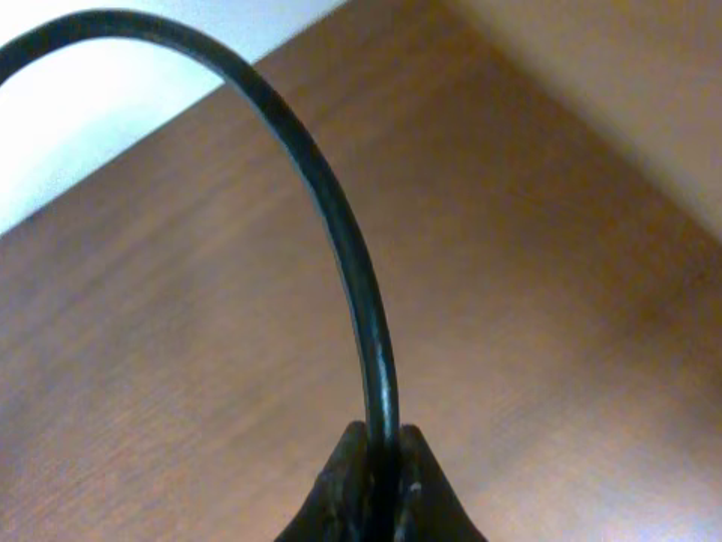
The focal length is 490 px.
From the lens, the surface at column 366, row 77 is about 456 millimetres away.
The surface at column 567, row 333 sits 347 millimetres from the camera.
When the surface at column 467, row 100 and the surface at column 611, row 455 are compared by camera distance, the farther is the surface at column 467, row 100.
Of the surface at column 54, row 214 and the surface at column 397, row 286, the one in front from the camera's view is the surface at column 397, row 286.
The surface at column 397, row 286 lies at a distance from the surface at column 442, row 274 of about 36 millimetres.
